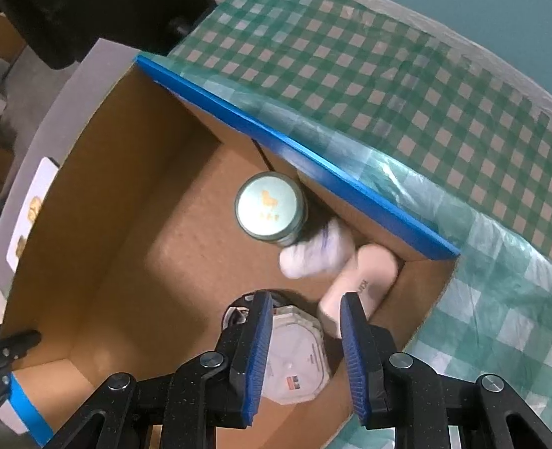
Operator: Of the white octagonal box @ (295, 361) and point (313, 438), which sits deeper in the scene?
Robot: the white octagonal box @ (295, 361)
Operator: Roughly how far is the white octagonal box @ (295, 361) from point (170, 355) in the actual scene?
Robot: 128 millimetres
Operator: Work out how far the tin @ (270, 209) is from the camera's viewpoint.
Robot: 183 millimetres
Operator: Figure out whether point (139, 156) or point (269, 222) is nearer the camera.
Robot: point (269, 222)
Operator: Depth of point (298, 361) from the viewer?
Robot: 182 millimetres
Operator: Quick one: point (387, 2) nearer the lens than point (155, 86)? Yes or no?
Robot: no
Operator: Measure the tin @ (270, 209) to point (298, 361), straight line.
Robot: 98 millimetres
